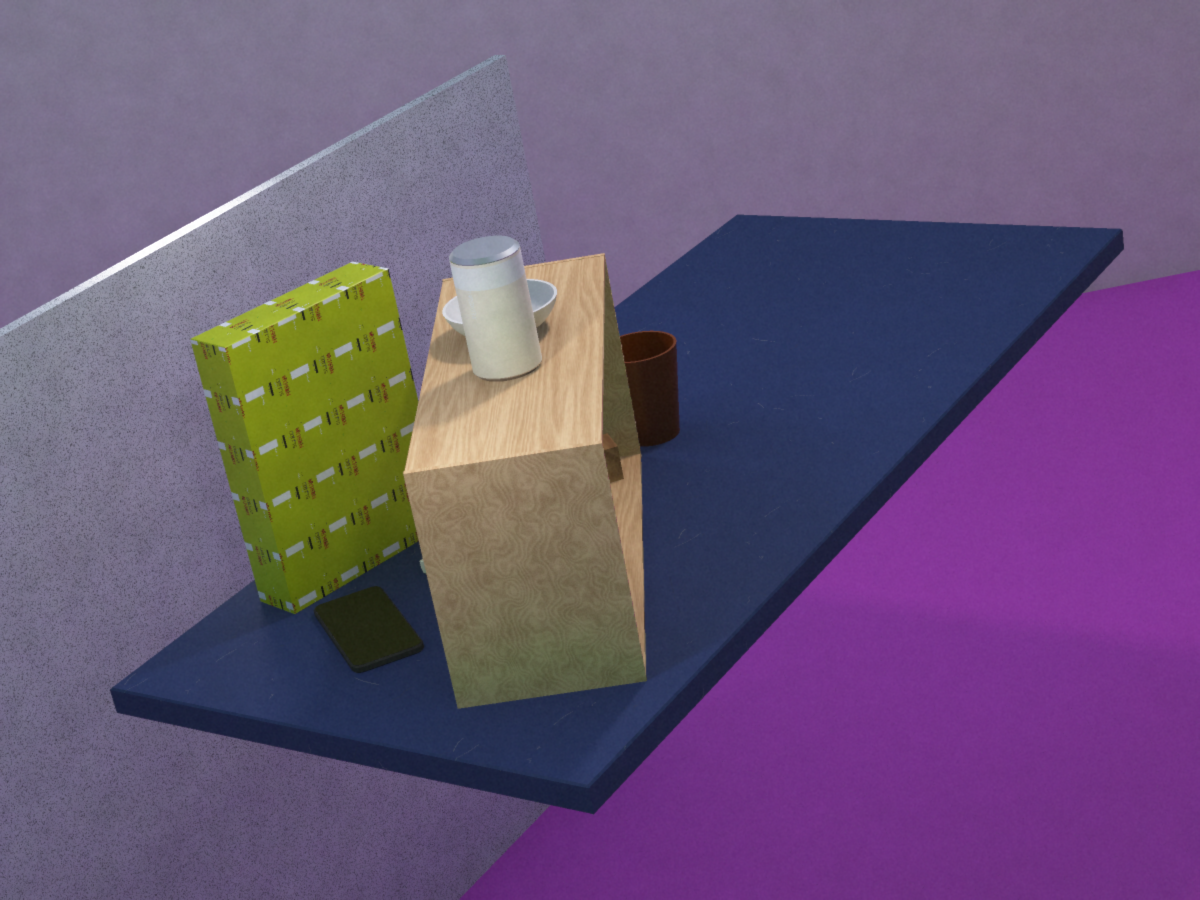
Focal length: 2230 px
Q1. Width across the cup, please. Report lengths in cm. Just the number.
A1. 5

Q2. How wide is the can where the fingers would close on it in cm? Just the number.
A2. 6

Q3. I'm curious how long the cup is. Report lengths in cm. Just the number.
A3. 13

Q4. longest dimension the can
Report lengths in cm. Just the number.
A4. 13

